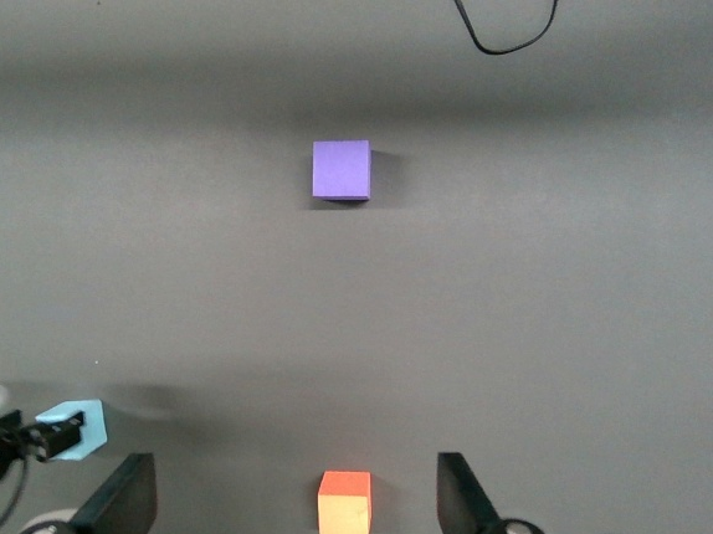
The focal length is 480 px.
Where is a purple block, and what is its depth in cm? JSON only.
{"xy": [342, 162], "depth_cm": 51.9}
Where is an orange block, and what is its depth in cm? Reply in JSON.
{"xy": [344, 491], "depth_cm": 58.9}
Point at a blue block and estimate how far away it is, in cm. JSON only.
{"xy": [93, 431], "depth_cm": 65.5}
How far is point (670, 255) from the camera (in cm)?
53.3
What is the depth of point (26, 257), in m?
0.663
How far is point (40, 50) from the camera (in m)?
0.620
